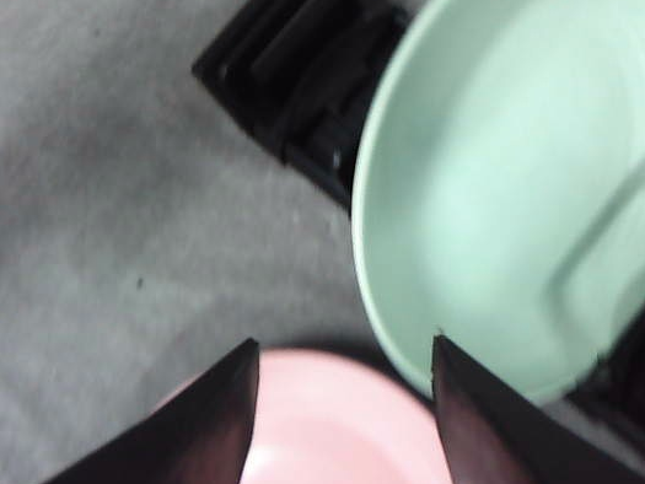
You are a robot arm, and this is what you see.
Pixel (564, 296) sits 27 centimeters from the camera.
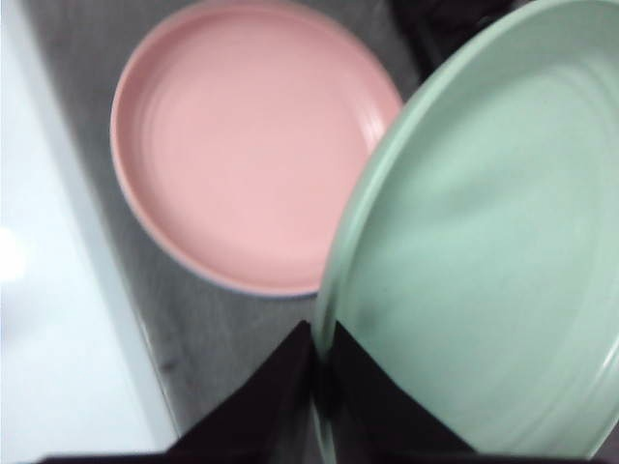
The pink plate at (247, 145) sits 31 centimeters from the camera.
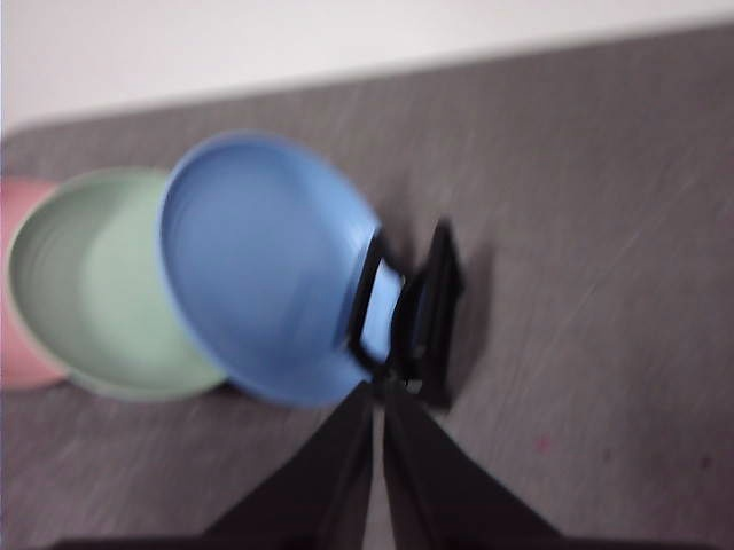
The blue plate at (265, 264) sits 37 centimeters from the camera.
